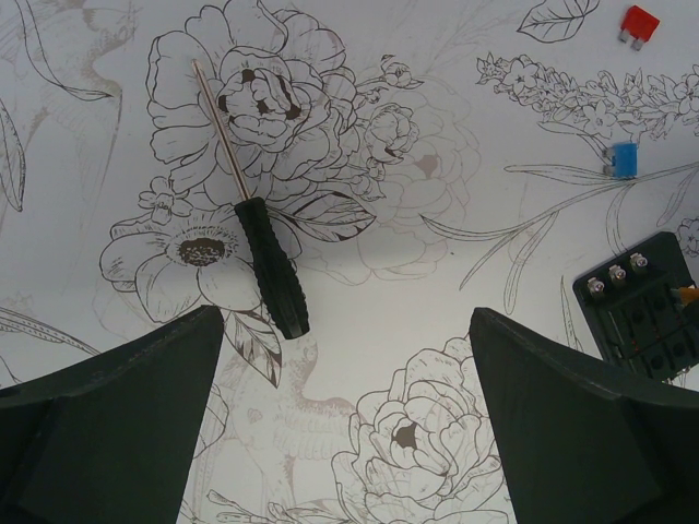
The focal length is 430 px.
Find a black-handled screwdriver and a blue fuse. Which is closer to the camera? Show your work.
Black-handled screwdriver: pixel (277, 281), depth ~ 21.4 cm
Blue fuse: pixel (623, 153), depth ~ 24.7 cm
Depths: 21.4 < 24.7
Closer: black-handled screwdriver
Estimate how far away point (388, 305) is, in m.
0.24
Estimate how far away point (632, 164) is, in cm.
24.7
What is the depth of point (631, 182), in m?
0.25
